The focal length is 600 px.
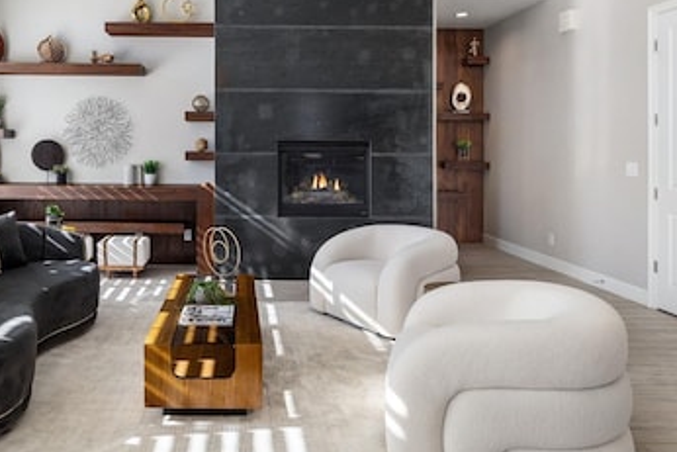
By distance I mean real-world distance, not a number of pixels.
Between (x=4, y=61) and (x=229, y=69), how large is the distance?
2543mm

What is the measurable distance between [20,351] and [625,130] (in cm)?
485

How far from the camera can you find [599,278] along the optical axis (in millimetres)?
5799

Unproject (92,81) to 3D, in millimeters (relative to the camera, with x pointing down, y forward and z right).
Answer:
(-1527, 6001, -2595)

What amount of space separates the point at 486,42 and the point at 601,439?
6.14m

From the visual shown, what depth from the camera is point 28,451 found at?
8.33 ft

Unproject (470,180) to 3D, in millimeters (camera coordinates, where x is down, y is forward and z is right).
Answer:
(-601, 7826, 1624)

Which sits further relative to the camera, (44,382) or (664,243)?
(664,243)

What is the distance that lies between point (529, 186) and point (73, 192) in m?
4.77

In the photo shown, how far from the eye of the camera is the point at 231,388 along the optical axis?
114 inches

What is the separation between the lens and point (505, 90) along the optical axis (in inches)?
283

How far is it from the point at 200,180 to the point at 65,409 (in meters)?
3.61

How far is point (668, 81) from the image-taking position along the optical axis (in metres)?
4.81

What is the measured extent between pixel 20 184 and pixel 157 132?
1.45m

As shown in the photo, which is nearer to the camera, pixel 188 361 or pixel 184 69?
pixel 188 361

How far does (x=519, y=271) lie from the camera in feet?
20.7

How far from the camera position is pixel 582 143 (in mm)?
5890

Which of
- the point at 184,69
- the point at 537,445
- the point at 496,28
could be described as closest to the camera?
the point at 537,445

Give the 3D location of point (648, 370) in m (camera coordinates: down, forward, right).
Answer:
(0.80, 3.84, 1.76)

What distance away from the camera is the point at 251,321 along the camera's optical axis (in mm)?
3272

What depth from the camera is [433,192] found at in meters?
5.80

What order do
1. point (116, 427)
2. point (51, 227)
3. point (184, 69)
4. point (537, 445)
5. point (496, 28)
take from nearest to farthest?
1. point (537, 445)
2. point (116, 427)
3. point (51, 227)
4. point (184, 69)
5. point (496, 28)

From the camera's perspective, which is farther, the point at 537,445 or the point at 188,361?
the point at 188,361
